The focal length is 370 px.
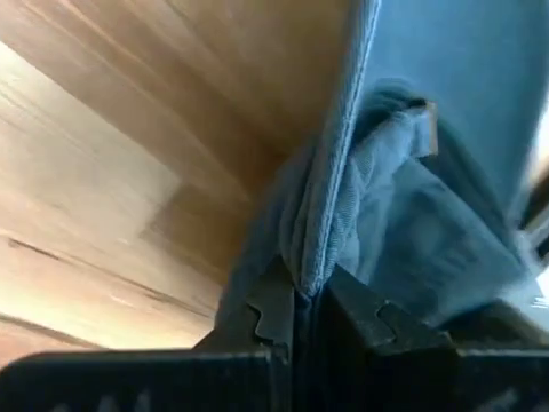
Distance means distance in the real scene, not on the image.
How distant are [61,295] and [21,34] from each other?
10.3 cm

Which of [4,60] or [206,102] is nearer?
[4,60]

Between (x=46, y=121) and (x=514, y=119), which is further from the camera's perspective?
(x=514, y=119)

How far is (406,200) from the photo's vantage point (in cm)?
16.3

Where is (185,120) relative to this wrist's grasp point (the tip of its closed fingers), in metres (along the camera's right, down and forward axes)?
(-0.045, -0.052, 0.038)

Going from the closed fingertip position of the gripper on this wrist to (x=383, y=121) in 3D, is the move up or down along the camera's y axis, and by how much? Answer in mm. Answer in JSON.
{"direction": "up", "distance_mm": 50}

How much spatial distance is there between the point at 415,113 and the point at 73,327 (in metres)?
0.176

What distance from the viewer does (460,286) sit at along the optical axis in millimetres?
168

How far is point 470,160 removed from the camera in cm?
17.3

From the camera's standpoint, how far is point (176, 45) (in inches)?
5.25

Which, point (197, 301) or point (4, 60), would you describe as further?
point (197, 301)

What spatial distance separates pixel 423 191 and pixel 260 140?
76mm

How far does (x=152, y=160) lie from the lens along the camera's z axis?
0.148 m

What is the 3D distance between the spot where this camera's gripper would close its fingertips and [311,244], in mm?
25

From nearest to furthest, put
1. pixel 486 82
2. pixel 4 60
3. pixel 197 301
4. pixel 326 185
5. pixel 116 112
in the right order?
1. pixel 326 185
2. pixel 4 60
3. pixel 116 112
4. pixel 486 82
5. pixel 197 301

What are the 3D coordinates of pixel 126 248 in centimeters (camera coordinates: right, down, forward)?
(-6.5, 1.9, 16.1)

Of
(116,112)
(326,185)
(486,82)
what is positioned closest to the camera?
(326,185)

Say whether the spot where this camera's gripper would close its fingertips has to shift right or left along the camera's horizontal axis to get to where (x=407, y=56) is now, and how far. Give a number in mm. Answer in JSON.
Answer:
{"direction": "right", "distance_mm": 45}

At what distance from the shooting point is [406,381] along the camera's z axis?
46 mm

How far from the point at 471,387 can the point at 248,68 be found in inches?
5.42

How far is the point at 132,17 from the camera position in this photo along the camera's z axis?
4.86 inches

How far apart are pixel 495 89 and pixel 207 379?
183 millimetres

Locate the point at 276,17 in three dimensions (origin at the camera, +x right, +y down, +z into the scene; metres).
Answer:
(0.001, -0.074, 0.145)

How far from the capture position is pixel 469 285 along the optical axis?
16.9 centimetres

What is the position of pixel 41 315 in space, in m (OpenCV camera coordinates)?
(-0.101, 0.047, 0.158)

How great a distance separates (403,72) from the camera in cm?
15.2

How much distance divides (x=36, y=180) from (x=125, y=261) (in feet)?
0.164
